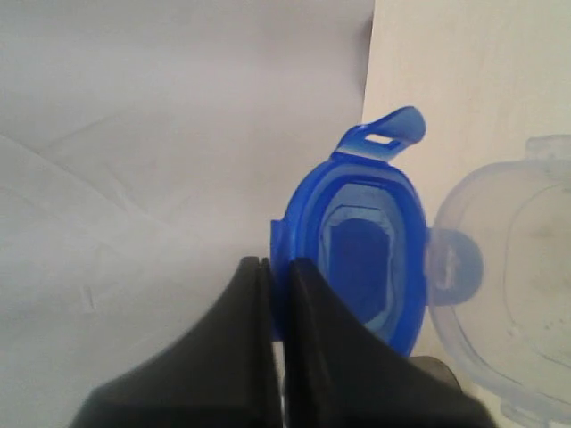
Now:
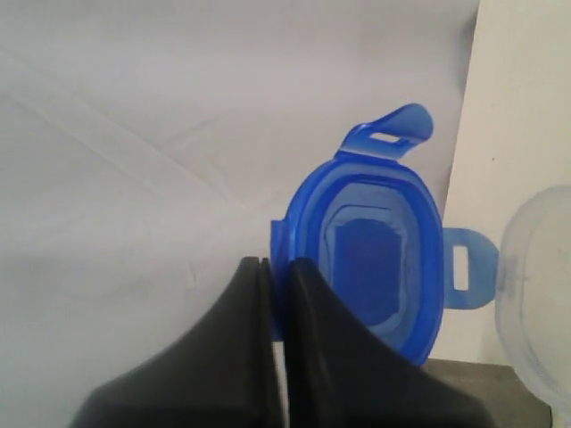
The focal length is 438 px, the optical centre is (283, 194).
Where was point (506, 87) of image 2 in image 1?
[403, 87]
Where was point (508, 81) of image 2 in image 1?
[405, 81]
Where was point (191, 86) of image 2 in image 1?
[77, 82]
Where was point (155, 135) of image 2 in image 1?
[35, 139]
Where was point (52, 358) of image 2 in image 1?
out of view
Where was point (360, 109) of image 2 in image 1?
[267, 109]
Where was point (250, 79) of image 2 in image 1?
[147, 76]
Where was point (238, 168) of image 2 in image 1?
[139, 174]
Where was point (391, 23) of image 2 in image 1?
[292, 23]
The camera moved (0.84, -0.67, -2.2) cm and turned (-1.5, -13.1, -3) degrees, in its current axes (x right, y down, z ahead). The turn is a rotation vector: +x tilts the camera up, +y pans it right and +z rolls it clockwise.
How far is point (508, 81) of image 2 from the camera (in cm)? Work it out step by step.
Match in image 1: (405, 81)
Lens distortion: small
Without the rotation = (405, 81) rotated by (1.5, 13.1, 3) degrees = (531, 67)
Shift in x = 531 - 508 = 23 px
Pixels from centre = 531 - 283 = 248 px
Depth = (focal length * move right - pixels from centre * move ahead) / shift = (438 * 0.84 - 248 * (-2.2)) / 23 = (367.92 - (-545.6)) / 23 = 913.52 / 23 = 39.7 cm
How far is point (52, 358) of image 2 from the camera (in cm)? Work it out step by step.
Match in image 1: out of view, so can't triangulate
Depth by eye ~ 37.9 cm
